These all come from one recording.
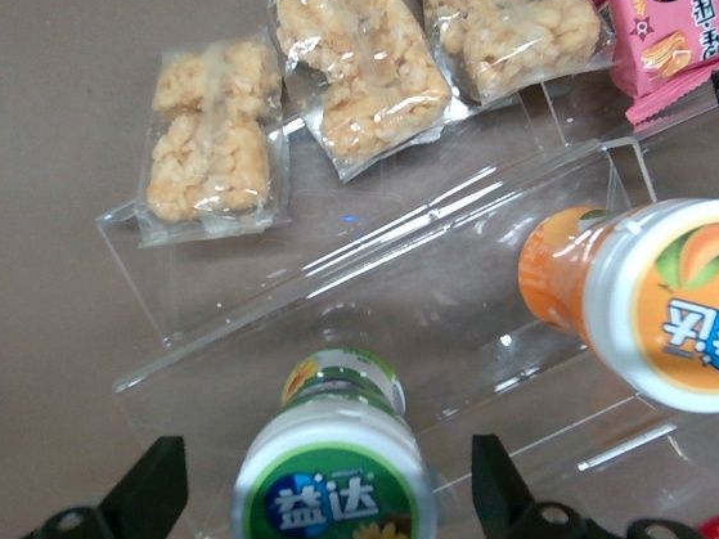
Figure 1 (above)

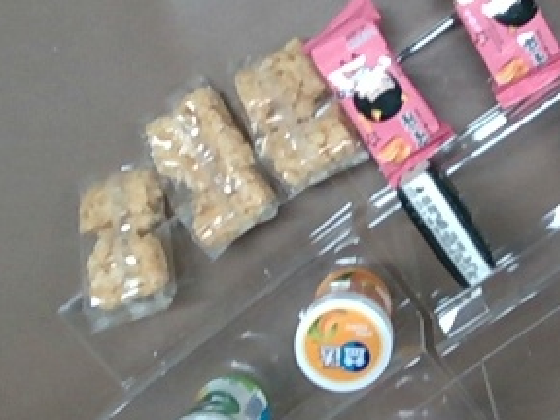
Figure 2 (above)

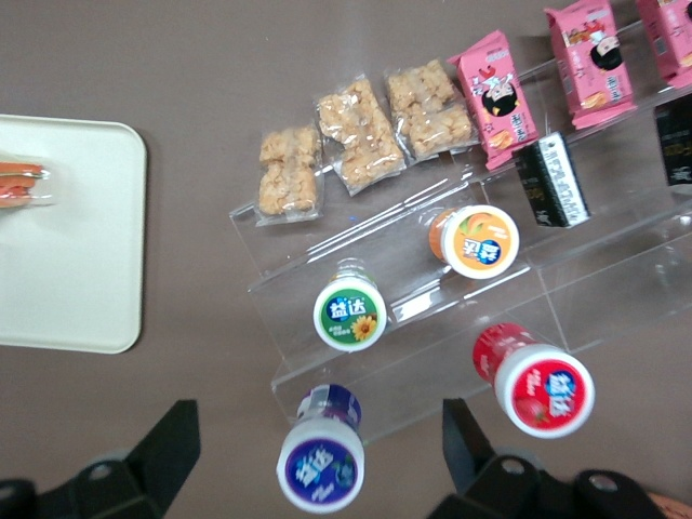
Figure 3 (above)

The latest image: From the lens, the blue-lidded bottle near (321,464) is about 0.254 meters away.
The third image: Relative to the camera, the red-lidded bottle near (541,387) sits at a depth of 0.249 meters.
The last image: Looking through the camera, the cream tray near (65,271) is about 0.488 meters away.
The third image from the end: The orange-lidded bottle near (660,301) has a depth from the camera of 0.121 meters.
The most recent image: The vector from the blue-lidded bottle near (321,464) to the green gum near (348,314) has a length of 0.104 meters.
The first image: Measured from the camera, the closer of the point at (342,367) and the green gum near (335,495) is the green gum near (335,495).
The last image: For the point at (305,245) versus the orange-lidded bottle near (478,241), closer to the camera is the orange-lidded bottle near (478,241).
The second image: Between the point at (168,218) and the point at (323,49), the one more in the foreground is the point at (323,49).
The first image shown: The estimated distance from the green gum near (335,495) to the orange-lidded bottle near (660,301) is 0.095 meters.
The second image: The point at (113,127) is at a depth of 0.607 meters.
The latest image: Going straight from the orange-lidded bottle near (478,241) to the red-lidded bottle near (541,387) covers 0.108 meters.
